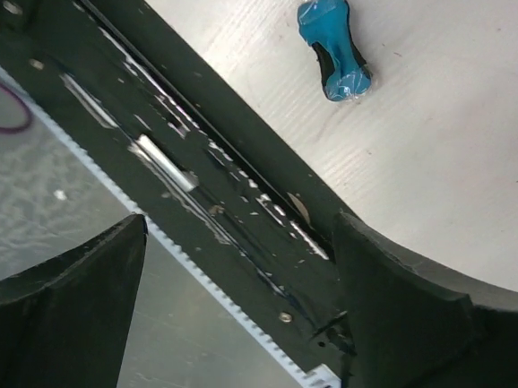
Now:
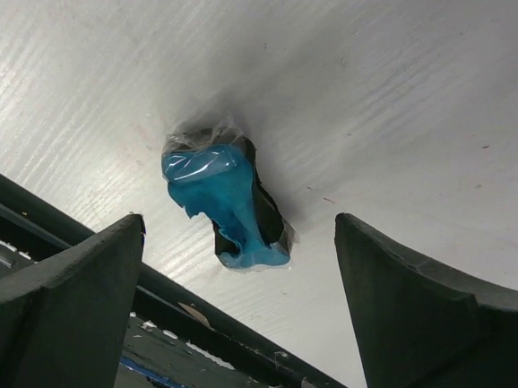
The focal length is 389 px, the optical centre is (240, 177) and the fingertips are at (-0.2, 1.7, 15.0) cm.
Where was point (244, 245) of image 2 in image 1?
[343, 64]
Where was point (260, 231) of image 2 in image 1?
[353, 54]
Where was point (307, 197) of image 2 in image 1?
[382, 53]
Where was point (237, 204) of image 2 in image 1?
[338, 35]
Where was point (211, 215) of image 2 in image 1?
[322, 44]
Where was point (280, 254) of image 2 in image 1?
[365, 78]
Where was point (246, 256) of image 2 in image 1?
[343, 80]
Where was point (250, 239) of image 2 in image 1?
[347, 61]
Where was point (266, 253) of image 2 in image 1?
[356, 77]
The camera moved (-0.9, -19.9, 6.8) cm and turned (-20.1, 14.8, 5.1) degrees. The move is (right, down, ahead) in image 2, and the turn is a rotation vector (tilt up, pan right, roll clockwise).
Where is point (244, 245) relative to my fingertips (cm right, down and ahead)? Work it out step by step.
In image 1: (343, 64)
Lens distortion: small
Corrected for the turn = (343, 64) rotated by (20.1, -14.8, -5.1) degrees = (230, -108)
Disparity in y = -108 − 245 = -353 px
Pixels from centre = -108 − 177 = -285 px
Depth = (focal length × move down − pixels from centre × move ahead) ÷ disparity = (389 × (-19.9) − (-285) × 6.8) ÷ (-353) = (-7741.1 − (-1938)) ÷ (-353) = -5803.1 ÷ (-353) = 16.4 cm
Right of the camera = (x − centre x) × depth ÷ focal length = (244 − 240) × 16.4 ÷ 389 = 0.2 cm
Down from the camera = (y − centre y) × depth ÷ focal length = (245 − 177) × 16.4 ÷ 389 = 2.9 cm
From the fingertips = (right, down, depth) − fingertips = (0.2, 2.9, 16.4) − (-0.2, 1.7, 15.0) = (0.4, 1.2, 1.4) cm
Between the fingers? no
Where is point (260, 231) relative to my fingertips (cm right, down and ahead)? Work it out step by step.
In image 1: (353, 54)
Lens distortion: small
Corrected for the turn = (353, 54) rotated by (20.1, -14.8, -5.1) degrees = (241, -121)
Disparity in y = -121 − 231 = -352 px
Pixels from centre = -121 − 177 = -298 px
Depth = (focal length × move down − pixels from centre × move ahead) ÷ disparity = (389 × (-19.9) − (-298) × 6.8) ÷ (-352) = (-7741.1 − (-2026.4)) ÷ (-352) = -5714.7 ÷ (-352) = 16.2 cm
Right of the camera = (x − centre x) × depth ÷ focal length = (260 − 240) × 16.2 ÷ 389 = 0.8 cm
Down from the camera = (y − centre y) × depth ÷ focal length = (231 − 177) × 16.2 ÷ 389 = 2.2 cm
From the fingertips = (right, down, depth) − fingertips = (0.8, 2.2, 16.2) − (-0.2, 1.7, 15.0) = (1.0, 0.5, 1.2) cm
Between the fingers? maybe
